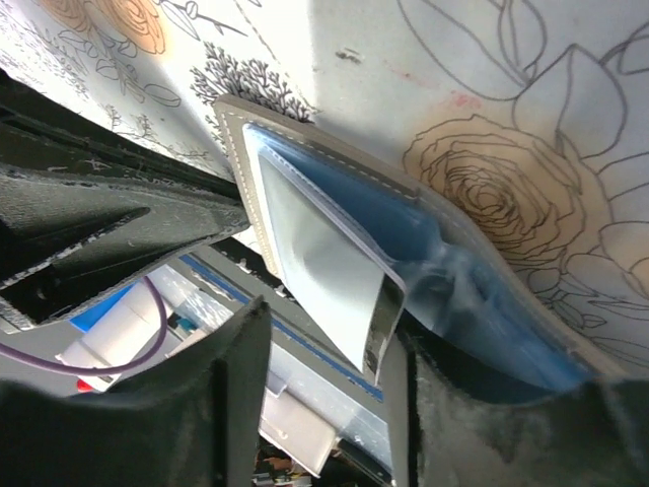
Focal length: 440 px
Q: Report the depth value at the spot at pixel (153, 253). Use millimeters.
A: Approximately 157 mm.
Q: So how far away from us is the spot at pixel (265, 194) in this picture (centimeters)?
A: Approximately 13.1 cm.
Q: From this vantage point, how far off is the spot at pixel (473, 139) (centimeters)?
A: Approximately 7.8 cm.
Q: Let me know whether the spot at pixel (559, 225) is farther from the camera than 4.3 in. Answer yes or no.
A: No.
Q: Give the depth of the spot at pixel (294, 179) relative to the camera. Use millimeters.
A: Approximately 110 mm.
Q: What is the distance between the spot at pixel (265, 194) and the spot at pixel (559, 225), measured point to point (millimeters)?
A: Approximately 80 mm.
